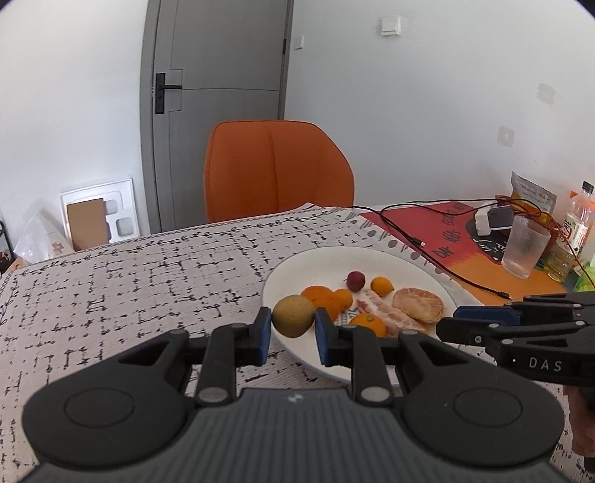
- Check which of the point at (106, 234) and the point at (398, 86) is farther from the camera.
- The point at (106, 234)
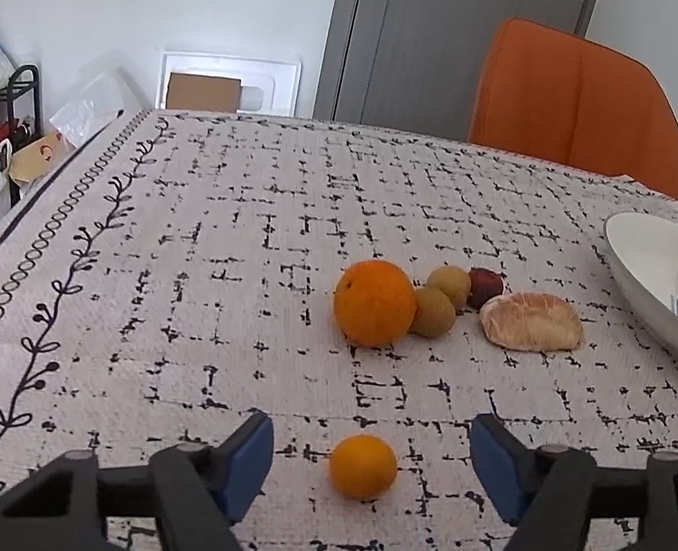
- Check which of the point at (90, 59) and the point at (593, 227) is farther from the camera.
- The point at (90, 59)
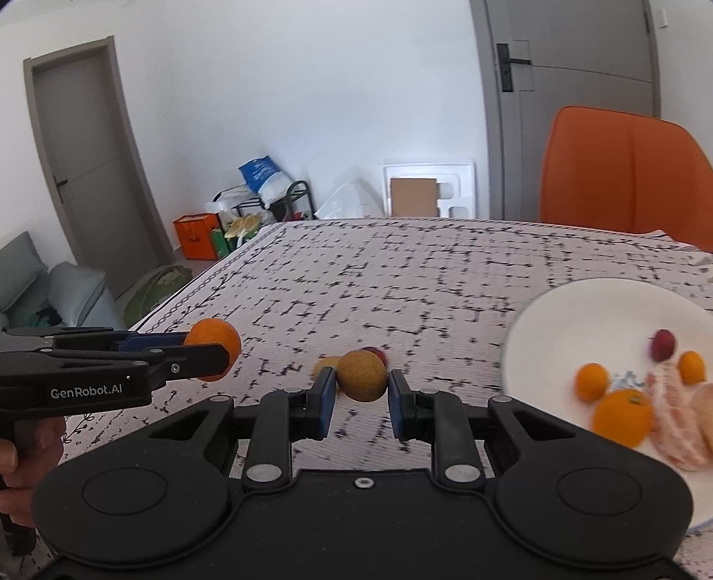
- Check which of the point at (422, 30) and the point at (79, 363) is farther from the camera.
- The point at (422, 30)
